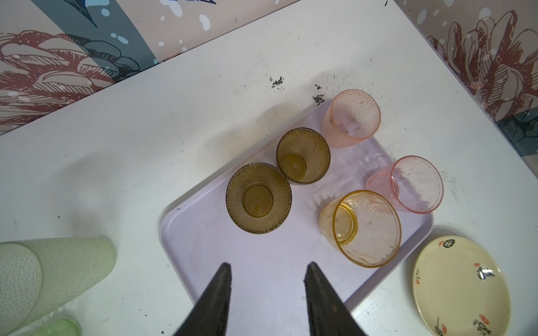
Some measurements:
If arms enter from the left and right edges of the photo and the nearer arm always does the grasp, should the right arm take the smooth pink tumbler @ (x=408, y=182)?
=> yes
Would a small rightward shift of the gripper, as seen by the wrist camera, take it away from or toward the smooth pink tumbler @ (x=408, y=182)?
=> toward
